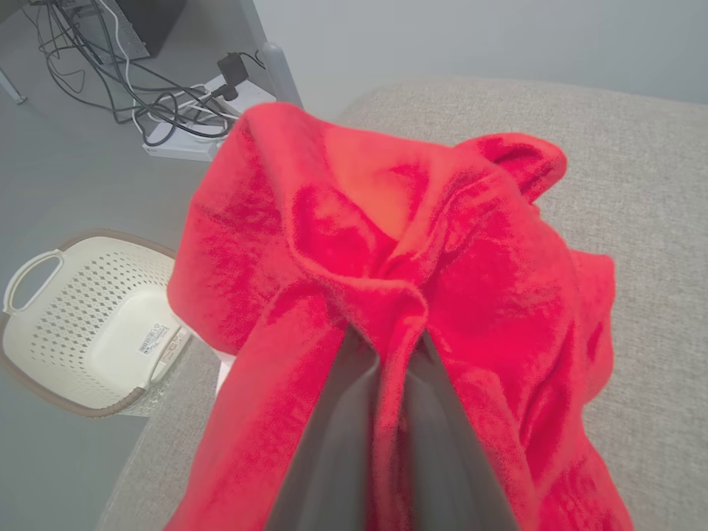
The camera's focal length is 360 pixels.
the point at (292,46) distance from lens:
601mm
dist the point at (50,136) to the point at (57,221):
450mm
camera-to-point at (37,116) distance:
1231mm
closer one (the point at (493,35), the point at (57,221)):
The point at (493,35)
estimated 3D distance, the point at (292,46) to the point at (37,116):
1129mm
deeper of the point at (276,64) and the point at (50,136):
The point at (50,136)
